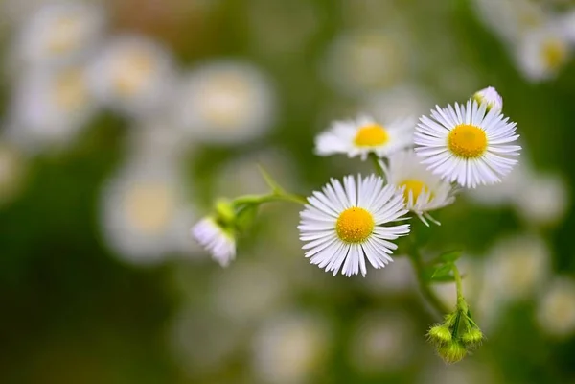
Question: need width of the flower cluster @ (390, 197)
a: 5.1 centimetres b: 2.4 centimetres
Answer: a

Question: Is the white daisy @ (352, 225) more than 4 centimetres wide, edge to edge?
a: Yes b: No
Answer: b

Question: Using depth, how far is the curved stem @ (425, 284) from the green stem @ (268, 199)?
a: 4.7 centimetres b: 3.1 centimetres
Answer: b

Question: What depth would a depth sensor at the camera report for the yellow pollen disc @ (355, 225)?
a: 16.9 centimetres b: 49.6 centimetres c: 28.9 centimetres
Answer: a

